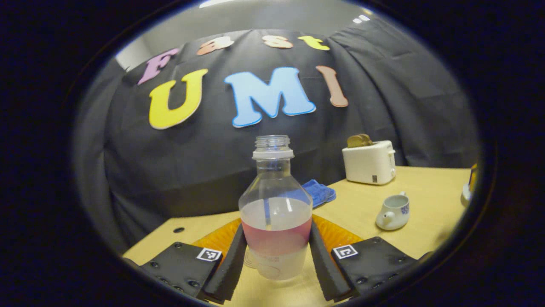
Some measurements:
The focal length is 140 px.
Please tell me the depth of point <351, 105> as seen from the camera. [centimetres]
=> It's about 68.1 cm away.
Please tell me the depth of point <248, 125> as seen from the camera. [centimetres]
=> It's about 54.7 cm away.
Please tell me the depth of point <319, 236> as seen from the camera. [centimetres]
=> It's about 8.9 cm away.
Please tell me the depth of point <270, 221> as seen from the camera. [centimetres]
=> It's about 8.8 cm away.
